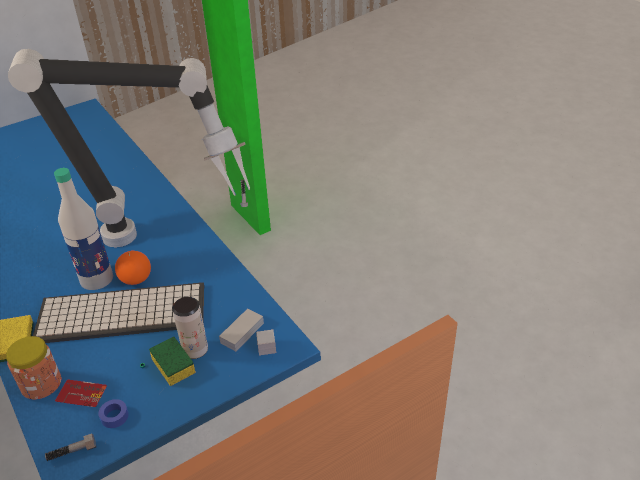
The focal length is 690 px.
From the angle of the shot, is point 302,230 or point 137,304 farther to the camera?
point 302,230

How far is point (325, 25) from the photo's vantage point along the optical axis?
4.761 metres

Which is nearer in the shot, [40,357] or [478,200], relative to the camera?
[40,357]

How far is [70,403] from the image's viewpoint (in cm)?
134.3

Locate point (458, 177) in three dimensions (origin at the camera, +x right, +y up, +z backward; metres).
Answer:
(0.681, 0.307, -3.403)

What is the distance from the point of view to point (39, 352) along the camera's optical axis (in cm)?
130.5

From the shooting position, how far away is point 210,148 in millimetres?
1635

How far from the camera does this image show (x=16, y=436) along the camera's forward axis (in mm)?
2339

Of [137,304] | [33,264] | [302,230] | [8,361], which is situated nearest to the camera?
[8,361]

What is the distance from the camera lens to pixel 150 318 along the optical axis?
1.489m

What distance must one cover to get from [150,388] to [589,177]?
2.660m

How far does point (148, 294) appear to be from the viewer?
1.548 metres

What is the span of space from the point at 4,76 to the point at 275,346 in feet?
4.273

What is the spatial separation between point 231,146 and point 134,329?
0.481 m

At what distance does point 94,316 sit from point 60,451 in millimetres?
334

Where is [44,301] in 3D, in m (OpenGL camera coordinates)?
(-0.613, -0.137, -1.542)

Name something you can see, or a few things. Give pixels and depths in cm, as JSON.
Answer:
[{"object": "sponge", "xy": [172, 361], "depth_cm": 137.3}, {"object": "block", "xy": [241, 329], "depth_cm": 144.7}]

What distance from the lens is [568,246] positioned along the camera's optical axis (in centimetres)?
298.7
